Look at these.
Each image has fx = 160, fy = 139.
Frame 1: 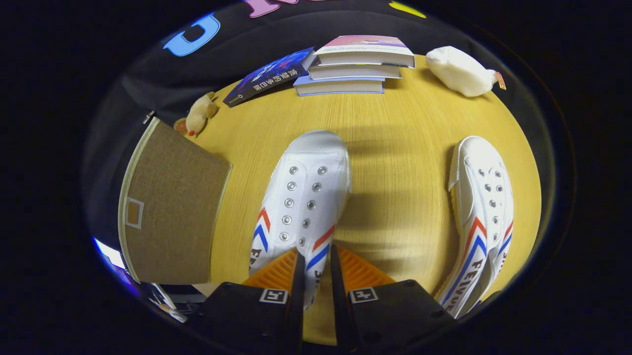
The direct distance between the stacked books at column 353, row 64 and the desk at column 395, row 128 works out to 14.4 centimeters.
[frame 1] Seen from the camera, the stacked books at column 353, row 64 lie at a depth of 18.9 centimeters.
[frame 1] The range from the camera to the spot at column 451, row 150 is 15.8 centimeters.
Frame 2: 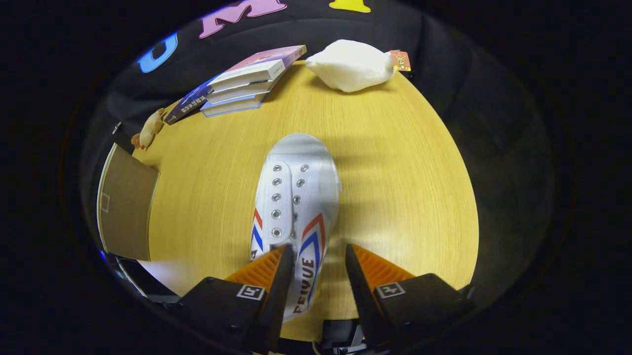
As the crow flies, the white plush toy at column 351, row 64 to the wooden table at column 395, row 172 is 21.7 centimeters.
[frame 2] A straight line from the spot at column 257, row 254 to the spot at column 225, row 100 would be 34.9 centimeters long.
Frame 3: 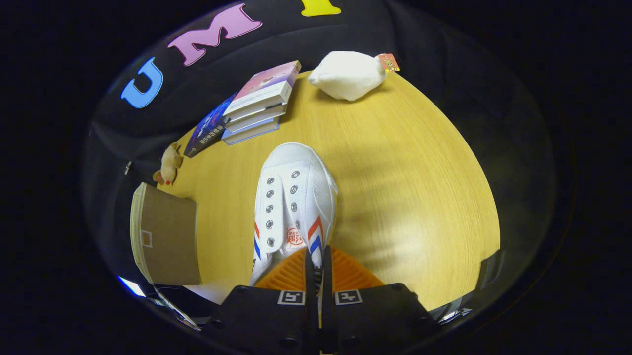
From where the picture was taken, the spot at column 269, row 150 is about 33.4 centimeters away.
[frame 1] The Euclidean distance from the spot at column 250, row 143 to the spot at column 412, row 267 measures 33.2 centimeters.
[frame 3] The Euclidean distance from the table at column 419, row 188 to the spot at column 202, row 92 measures 90.4 centimeters.
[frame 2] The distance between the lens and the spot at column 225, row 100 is 26.4 centimeters.
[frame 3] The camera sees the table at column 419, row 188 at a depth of 20.3 centimeters.
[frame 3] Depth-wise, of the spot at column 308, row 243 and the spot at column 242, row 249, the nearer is the spot at column 308, row 243.
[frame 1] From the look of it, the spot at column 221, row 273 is 19.4 centimeters from the camera.
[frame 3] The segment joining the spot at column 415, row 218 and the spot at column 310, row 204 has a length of 15.1 centimeters.
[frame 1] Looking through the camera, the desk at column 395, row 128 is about 19.7 centimeters away.
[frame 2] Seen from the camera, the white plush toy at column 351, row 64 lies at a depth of 19.5 centimeters.
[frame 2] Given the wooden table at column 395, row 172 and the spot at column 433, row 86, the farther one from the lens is the spot at column 433, row 86.
